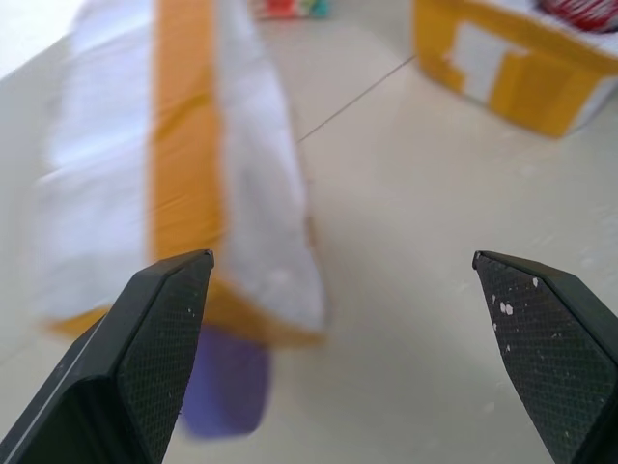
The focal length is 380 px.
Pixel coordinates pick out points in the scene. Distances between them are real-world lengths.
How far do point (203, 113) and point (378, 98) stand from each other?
0.739 ft

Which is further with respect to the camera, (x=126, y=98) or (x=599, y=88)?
(x=599, y=88)

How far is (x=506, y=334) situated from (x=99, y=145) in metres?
0.189

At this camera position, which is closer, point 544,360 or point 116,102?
point 544,360

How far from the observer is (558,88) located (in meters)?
0.260

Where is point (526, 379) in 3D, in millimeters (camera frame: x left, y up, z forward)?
(-46, -31, 79)

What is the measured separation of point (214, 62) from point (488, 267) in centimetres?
16.3

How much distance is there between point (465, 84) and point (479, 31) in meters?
0.055

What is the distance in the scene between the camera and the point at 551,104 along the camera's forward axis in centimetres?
27.6

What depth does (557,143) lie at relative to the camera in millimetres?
301

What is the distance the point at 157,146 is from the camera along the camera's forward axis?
17.3cm

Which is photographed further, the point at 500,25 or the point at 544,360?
the point at 500,25

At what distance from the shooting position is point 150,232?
0.155 meters

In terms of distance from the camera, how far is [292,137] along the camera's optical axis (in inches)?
13.85

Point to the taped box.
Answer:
(183, 163)

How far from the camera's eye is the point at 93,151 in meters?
0.185

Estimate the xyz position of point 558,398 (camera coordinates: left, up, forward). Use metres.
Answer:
(-0.046, -0.030, 0.069)

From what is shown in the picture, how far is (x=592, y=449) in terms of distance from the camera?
0.062m
